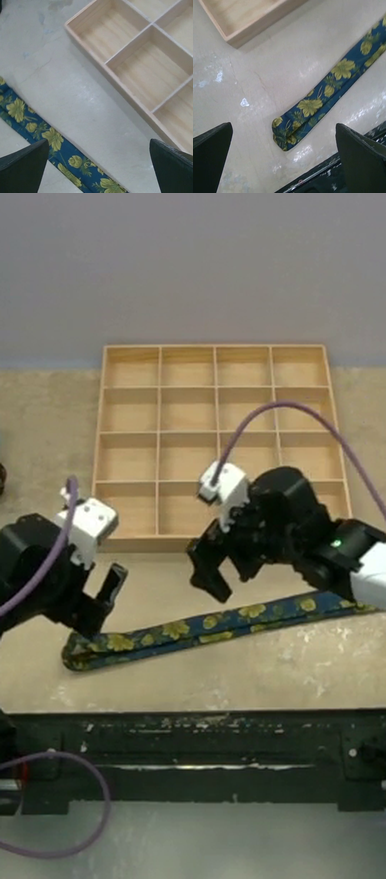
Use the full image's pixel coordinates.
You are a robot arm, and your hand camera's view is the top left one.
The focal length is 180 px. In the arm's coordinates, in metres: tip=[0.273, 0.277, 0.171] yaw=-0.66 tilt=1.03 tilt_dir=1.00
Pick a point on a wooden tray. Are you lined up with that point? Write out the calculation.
Wooden tray: at (128, 97)
Going straight down, the gripper lands at: (112, 145)
Error right in the image ≈ 0.031 m
Error up in the image ≈ 0.076 m
Image right, in the arm's axes = (cos(yaw), sin(yaw)) = (cos(-0.66), sin(-0.66)) = (0.790, -0.613)
Image up, in the arm's axes = (-sin(yaw), cos(yaw)) = (0.613, 0.790)
Move = error right · image right + error up · image up = 0.031 · (0.790, -0.613) + 0.076 · (0.613, 0.790) = (0.071, 0.041) m
Goal = tip + move = (0.273, 0.277) + (0.071, 0.041) = (0.344, 0.318) m
Distance to move = √(0.071² + 0.041²) = 0.082 m
Lined up (within 0.02 m)? 0.082 ≥ 0.02, so no
